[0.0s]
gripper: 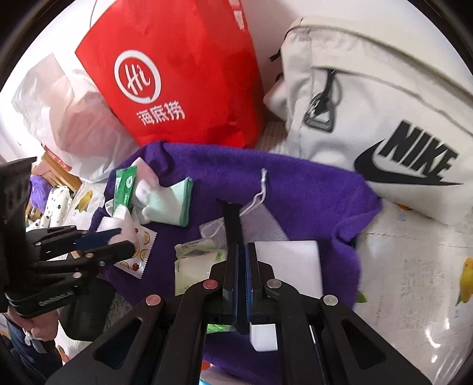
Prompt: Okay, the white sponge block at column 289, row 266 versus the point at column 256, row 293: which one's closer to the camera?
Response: the point at column 256, row 293

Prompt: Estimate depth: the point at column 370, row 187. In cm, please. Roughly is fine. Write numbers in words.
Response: fifteen centimetres

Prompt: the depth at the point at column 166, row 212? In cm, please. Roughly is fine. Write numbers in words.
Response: twenty-one centimetres

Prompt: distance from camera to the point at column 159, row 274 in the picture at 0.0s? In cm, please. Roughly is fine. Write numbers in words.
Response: eighteen centimetres

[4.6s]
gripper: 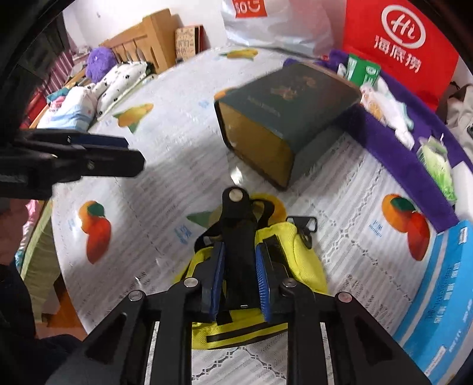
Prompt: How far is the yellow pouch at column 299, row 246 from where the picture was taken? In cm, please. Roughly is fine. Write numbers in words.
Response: eleven centimetres

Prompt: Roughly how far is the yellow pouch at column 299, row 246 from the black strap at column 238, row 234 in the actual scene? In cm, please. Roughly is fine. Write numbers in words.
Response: four centimetres

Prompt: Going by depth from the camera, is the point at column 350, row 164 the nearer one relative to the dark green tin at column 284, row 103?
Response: nope

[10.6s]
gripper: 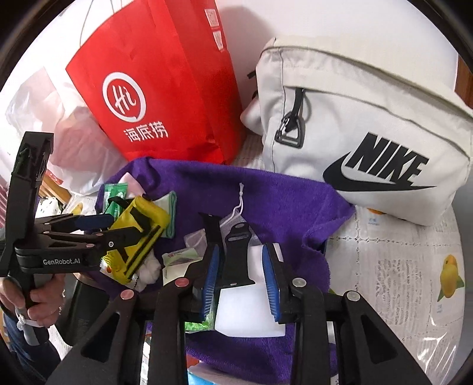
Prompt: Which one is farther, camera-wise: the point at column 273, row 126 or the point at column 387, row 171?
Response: the point at column 273, row 126

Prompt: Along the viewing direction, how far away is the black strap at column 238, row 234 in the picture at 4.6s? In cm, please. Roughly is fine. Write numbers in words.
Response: twelve centimetres

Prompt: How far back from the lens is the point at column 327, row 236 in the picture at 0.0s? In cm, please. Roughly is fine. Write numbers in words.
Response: sixteen centimetres

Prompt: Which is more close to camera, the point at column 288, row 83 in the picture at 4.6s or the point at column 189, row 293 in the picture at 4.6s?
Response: the point at column 189, row 293 in the picture at 4.6s

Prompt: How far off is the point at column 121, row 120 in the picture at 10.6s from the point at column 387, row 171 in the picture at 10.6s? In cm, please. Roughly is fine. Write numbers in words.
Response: thirty-five centimetres

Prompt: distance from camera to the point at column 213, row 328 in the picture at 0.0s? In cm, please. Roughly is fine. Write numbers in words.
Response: twelve centimetres

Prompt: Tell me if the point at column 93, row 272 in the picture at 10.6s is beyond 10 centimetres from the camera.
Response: yep

